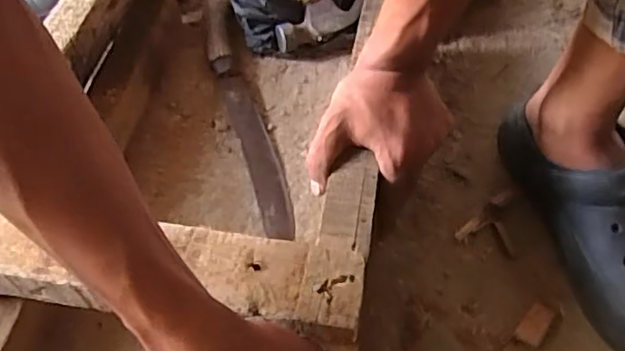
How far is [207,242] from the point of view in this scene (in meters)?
0.402

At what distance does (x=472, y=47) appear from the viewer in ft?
2.244

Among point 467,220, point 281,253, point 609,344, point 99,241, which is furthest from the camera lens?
point 467,220

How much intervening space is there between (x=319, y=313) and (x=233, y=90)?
0.347m

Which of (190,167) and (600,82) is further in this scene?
(190,167)

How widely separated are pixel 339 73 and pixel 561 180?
0.287 m

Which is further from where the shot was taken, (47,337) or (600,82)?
(47,337)

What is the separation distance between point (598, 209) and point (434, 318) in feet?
0.538

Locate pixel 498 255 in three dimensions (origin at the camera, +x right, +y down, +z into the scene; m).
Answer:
(0.174, 0.075, 0.538)

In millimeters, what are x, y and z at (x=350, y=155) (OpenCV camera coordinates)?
(30, -15, 452)

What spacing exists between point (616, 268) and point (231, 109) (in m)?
0.403

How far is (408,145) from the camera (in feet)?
1.443

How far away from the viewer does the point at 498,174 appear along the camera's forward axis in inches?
22.92

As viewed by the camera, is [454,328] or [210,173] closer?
[454,328]

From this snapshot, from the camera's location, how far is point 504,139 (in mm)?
585

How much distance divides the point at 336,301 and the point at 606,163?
261 millimetres

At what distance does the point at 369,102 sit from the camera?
44.2 cm

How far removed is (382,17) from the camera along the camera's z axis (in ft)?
1.391

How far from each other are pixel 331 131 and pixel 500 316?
22.5 cm

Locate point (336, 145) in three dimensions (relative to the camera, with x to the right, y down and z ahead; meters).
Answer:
(0.019, -0.023, 0.452)

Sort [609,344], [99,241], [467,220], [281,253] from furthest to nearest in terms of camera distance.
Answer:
1. [467,220]
2. [609,344]
3. [281,253]
4. [99,241]

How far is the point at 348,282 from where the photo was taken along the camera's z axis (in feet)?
1.235

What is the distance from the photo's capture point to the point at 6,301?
0.471 metres
